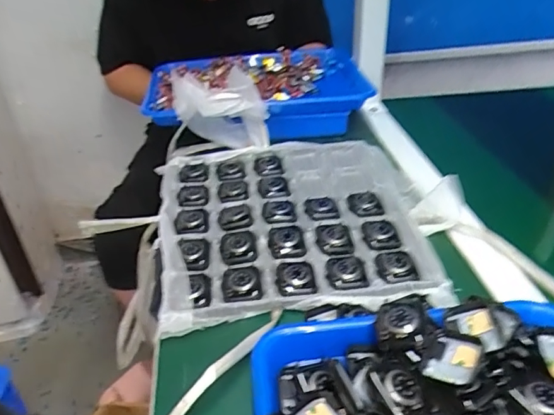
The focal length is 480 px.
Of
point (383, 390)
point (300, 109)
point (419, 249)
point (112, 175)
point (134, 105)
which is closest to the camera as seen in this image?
point (383, 390)

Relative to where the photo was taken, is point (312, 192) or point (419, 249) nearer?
point (419, 249)

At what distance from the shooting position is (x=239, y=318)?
42.5cm

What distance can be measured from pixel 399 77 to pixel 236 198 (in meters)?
1.03

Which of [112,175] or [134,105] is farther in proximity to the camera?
[112,175]

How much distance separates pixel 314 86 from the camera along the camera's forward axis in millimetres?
786

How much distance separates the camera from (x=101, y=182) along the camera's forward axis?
1434 mm

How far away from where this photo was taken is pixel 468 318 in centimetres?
36.6

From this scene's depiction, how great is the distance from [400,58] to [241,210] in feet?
3.16

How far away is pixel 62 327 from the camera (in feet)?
4.66

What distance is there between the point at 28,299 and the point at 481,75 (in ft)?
4.99

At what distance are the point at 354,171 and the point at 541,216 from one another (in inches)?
24.40

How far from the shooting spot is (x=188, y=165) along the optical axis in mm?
650

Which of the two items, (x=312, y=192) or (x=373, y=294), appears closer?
(x=373, y=294)

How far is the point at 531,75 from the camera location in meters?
1.56

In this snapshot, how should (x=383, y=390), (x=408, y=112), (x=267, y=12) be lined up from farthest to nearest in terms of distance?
(x=267, y=12)
(x=408, y=112)
(x=383, y=390)

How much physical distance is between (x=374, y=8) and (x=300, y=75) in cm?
16.3

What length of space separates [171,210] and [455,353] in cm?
33.8

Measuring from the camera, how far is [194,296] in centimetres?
43.7

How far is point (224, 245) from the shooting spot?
0.50 meters

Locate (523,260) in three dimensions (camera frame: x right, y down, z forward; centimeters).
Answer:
(23.8, 5.1, 46.4)

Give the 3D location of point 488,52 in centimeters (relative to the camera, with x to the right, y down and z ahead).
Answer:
(62.5, -45.9, 142.4)

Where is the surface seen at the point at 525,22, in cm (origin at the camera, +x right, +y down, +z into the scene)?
(76.8, -57.3, 148.5)
